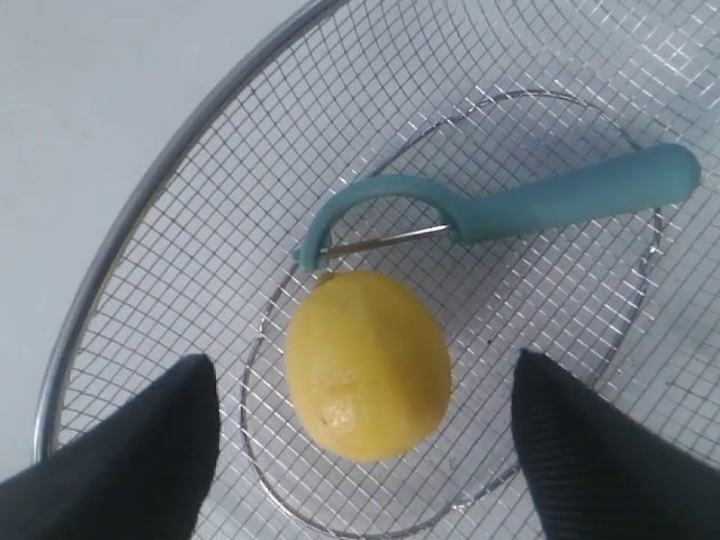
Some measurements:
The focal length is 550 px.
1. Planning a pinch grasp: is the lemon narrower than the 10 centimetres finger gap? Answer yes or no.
yes
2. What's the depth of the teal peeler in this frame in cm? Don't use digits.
twenty-one centimetres
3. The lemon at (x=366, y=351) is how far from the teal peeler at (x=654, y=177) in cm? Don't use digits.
thirteen centimetres
